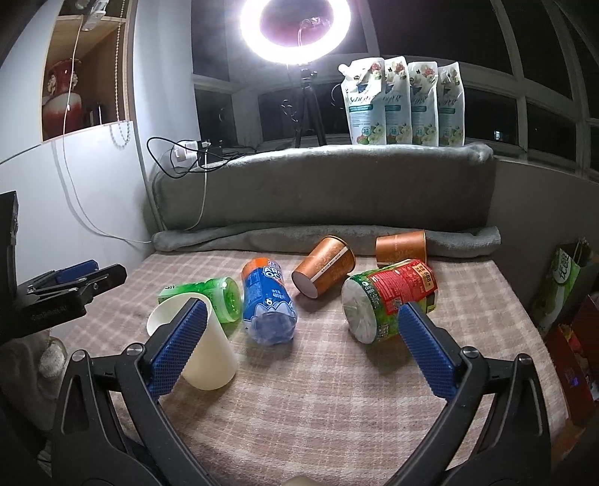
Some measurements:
By my estimate, the red-green can at (389, 299) is 0.215 metres from the camera.
In reality, the blue bottle at (268, 303) is 0.059 metres wide.
